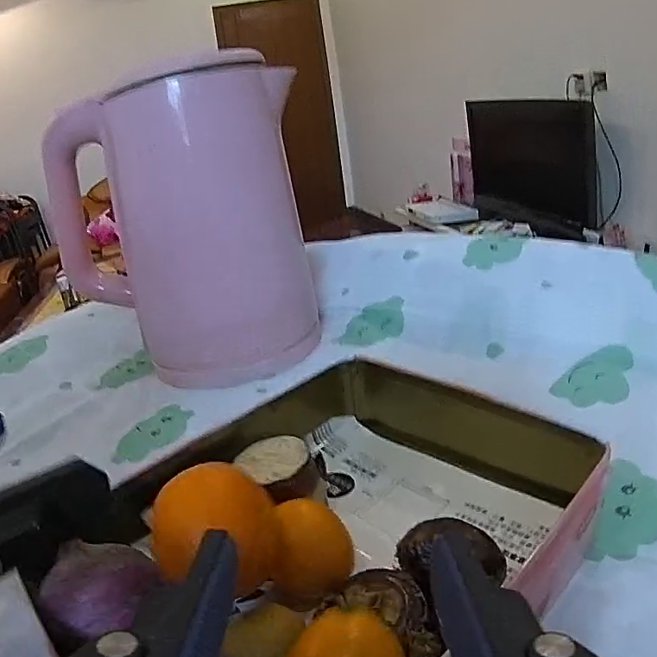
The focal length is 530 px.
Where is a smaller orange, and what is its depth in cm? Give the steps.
Pixel: (312, 561)
Opposite edges: (313, 500), (313, 597)
Size in the image = 597 - 500 = 97 px
True size ≈ 3.7 cm
Distance = focal length × true size / size in the image = 530 × 3.7 / 97 = 20.2 cm
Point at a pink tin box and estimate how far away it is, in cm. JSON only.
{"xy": [504, 445], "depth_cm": 23.1}
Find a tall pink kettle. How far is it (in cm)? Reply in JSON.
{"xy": [221, 288], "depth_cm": 34.2}
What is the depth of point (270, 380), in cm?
36.7
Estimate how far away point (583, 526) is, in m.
0.173
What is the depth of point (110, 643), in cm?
7.3
